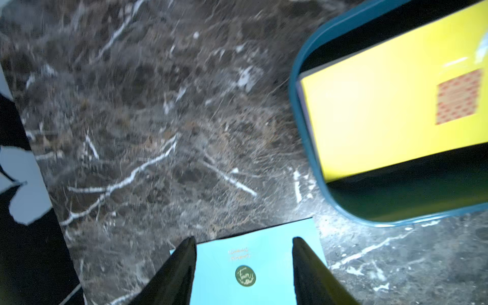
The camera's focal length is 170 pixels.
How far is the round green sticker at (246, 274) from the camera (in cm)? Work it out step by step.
Actual span ≈ 2.9 cm
Edges: (237, 281), (253, 270)
Span in pixels = √((253 − 237)² + (281 − 270)²) = 19 px
Depth = focal length × actual span ÷ span in pixels = 170 × 2.9 ÷ 19 = 25.9 cm
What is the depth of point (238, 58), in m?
0.21
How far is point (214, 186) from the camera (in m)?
0.24
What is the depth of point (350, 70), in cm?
13.1
